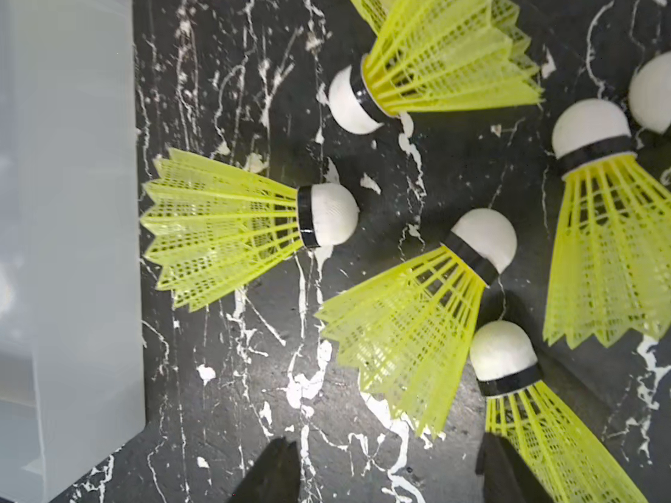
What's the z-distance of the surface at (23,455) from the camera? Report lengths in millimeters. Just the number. 242
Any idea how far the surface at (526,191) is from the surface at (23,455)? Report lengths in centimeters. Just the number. 28.1
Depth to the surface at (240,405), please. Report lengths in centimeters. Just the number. 23.6
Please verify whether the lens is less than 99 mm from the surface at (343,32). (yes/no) no
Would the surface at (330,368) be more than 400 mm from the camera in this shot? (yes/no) no
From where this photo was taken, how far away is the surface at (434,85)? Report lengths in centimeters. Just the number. 13.5
